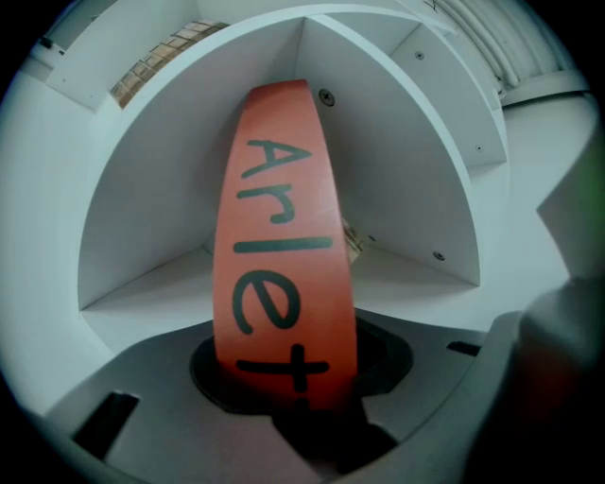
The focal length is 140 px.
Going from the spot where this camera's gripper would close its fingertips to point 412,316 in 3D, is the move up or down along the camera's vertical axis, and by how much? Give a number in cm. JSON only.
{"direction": "down", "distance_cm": 3.3}

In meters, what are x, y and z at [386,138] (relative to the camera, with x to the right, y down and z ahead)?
(0.061, -0.074, 0.081)

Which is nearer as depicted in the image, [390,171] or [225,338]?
[225,338]

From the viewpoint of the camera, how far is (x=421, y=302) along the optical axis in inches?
5.13

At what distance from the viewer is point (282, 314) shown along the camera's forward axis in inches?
2.90

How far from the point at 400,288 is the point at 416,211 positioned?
114 millimetres

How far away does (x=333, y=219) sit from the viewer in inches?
3.13

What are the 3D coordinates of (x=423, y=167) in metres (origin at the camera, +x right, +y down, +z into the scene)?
(0.085, -0.051, 0.075)

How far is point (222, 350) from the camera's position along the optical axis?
69mm

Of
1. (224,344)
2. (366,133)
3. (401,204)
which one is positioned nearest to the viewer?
(224,344)

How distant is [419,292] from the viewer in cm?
14.2

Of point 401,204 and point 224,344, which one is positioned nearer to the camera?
point 224,344

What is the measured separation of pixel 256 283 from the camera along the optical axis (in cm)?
7.7

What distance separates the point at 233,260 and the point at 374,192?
15.1 centimetres

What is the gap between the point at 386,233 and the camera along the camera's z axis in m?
0.196

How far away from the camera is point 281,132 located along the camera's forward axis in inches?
3.81

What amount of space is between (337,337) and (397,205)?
0.134 metres

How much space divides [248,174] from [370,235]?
0.230 m

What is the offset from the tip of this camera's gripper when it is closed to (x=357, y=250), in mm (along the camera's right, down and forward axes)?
(153, -25, 279)

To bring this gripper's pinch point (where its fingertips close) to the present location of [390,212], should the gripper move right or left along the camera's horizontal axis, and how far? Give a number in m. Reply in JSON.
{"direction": "right", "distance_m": 0.095}

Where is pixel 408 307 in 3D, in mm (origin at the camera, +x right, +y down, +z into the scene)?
(130, 81, 140)

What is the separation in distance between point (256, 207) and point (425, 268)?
216mm

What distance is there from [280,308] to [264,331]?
1.7 centimetres

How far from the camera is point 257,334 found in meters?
0.071

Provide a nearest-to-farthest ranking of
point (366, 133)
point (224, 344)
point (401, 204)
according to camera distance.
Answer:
point (224, 344)
point (366, 133)
point (401, 204)

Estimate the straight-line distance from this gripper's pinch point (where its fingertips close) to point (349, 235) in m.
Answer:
0.304
